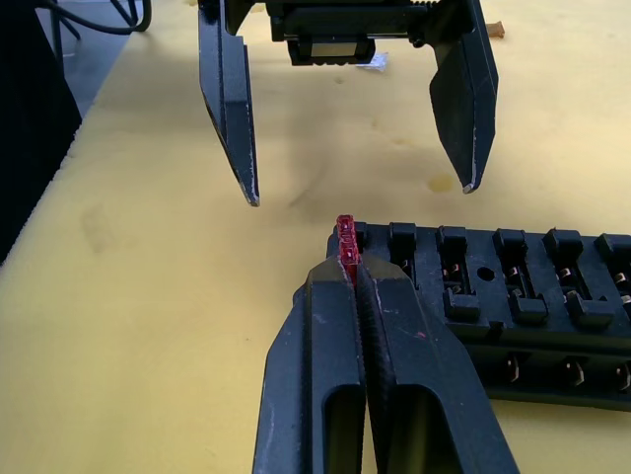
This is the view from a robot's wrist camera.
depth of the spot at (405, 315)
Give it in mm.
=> ~68 mm
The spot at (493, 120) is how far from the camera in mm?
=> ~133 mm
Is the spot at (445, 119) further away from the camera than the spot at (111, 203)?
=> no
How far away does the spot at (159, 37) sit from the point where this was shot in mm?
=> ~291 mm
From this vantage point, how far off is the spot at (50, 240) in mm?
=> ~159 mm
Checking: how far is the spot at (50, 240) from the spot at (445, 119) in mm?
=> ~170 mm
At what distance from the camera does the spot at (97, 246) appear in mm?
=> ~156 mm
